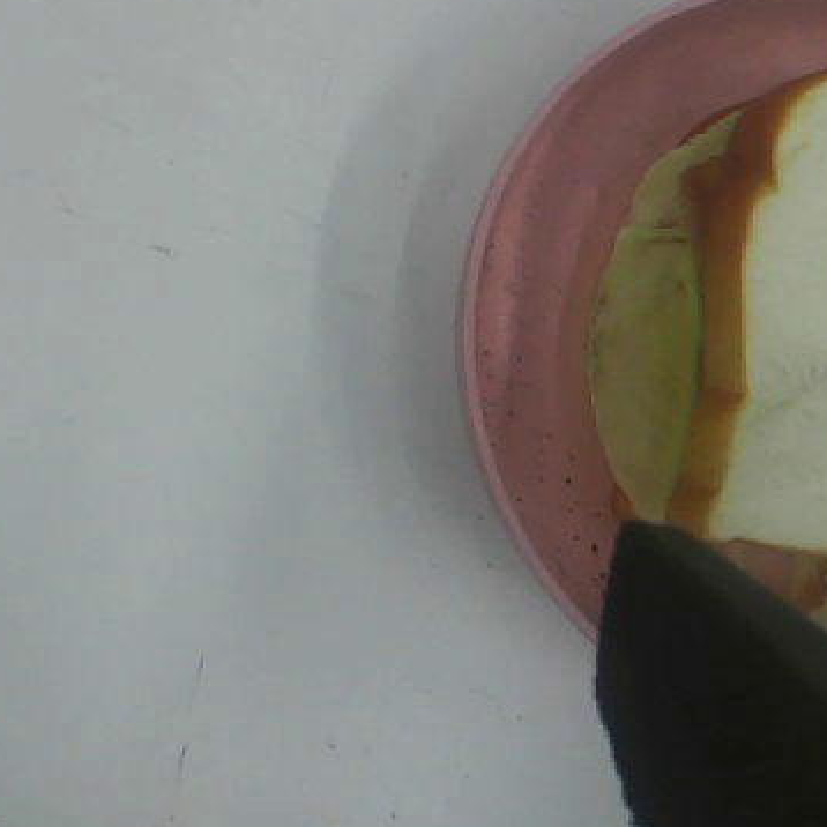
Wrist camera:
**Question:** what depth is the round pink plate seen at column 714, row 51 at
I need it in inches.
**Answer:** About 13.1 inches.

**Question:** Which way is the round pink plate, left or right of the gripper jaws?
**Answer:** Right.

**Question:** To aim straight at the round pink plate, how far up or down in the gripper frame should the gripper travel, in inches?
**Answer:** Up 0.9 inches.

